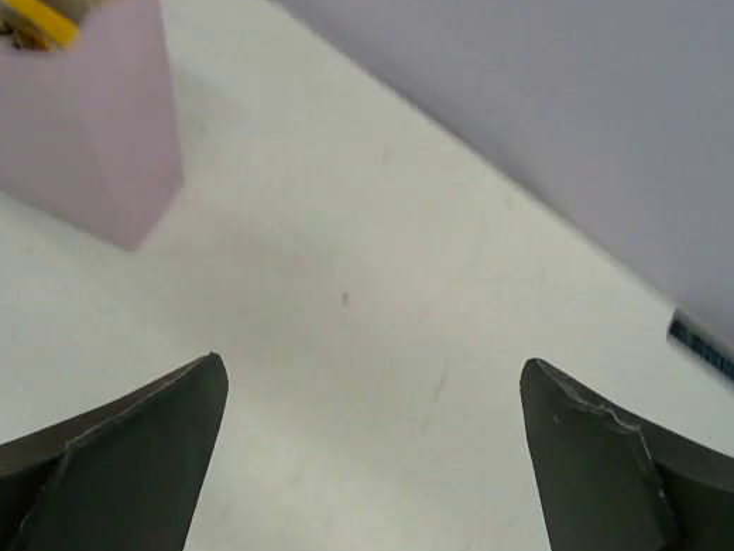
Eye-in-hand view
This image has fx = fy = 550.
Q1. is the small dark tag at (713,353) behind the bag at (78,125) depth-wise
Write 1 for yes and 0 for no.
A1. 1

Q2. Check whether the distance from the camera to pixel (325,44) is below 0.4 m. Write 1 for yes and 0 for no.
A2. 0

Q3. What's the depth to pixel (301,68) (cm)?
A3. Approximately 58 cm.

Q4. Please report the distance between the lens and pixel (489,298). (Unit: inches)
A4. Approximately 20 in.

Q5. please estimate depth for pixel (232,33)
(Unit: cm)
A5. Approximately 58 cm.

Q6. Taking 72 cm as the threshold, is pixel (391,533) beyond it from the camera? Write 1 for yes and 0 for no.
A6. 0

